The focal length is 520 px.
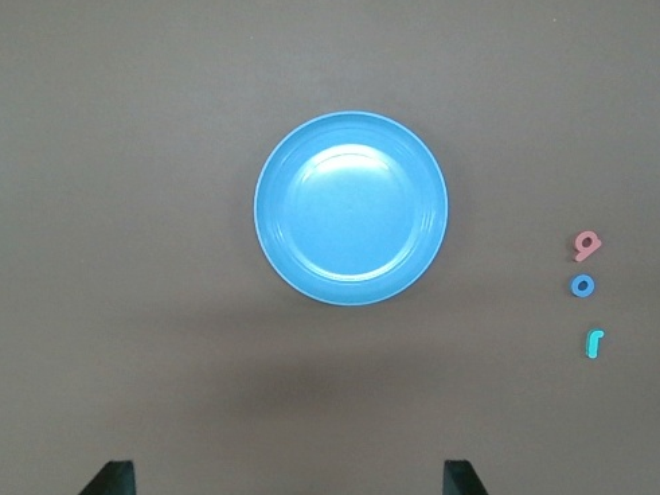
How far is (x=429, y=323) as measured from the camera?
577mm

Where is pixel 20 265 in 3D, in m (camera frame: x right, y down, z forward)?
(-0.338, 0.020, 0.562)

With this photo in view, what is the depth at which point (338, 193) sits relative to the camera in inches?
21.75

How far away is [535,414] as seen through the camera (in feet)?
1.936

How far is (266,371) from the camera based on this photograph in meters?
0.579

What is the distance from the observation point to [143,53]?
54.0 centimetres

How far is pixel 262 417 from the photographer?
58.5 centimetres

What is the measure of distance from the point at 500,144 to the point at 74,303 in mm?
492

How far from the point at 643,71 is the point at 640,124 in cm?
5.3

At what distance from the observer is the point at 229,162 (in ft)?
1.816

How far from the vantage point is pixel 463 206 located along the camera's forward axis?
1.846ft

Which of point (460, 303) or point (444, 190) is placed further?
point (460, 303)

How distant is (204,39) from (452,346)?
0.419 m

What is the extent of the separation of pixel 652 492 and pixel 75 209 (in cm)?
73.7

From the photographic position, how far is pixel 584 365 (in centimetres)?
58.5

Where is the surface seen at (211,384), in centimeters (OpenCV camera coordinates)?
(-13.4, 15.4, 58.0)

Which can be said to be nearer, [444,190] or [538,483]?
[444,190]

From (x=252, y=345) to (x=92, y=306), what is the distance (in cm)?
18.2

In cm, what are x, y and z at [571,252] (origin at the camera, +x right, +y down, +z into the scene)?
(26.4, 0.5, 57.0)

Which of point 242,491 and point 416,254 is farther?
point 242,491

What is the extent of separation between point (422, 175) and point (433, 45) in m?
0.133
